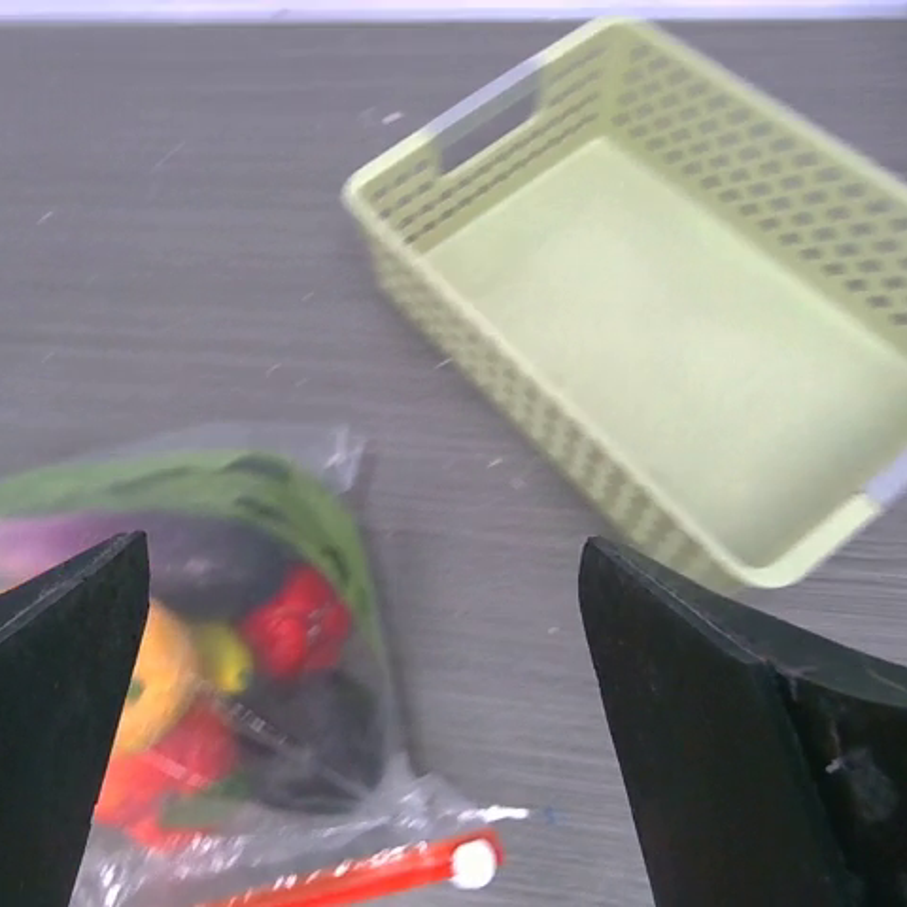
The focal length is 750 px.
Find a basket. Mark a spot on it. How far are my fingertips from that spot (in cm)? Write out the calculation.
Where the fingertips would meet: pixel (360, 551), depth ≈ 14.9 cm
Basket: pixel (724, 316), depth ≈ 42.9 cm
Forward = object depth − fingertip depth = 42.9 − 14.9 = 28.0 cm
Right of the fingertips ≈ 20.8 cm
Down from the fingertips ≈ -10.3 cm
Distance = √(forward² + right² + down²) = √(28.0² + 20.8² + (-10.3)²) = 36.4 cm
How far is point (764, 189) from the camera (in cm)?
41.9
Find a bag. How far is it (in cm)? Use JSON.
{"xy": [261, 785], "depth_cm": 30.7}
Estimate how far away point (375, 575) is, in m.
0.396
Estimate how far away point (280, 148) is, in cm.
53.4
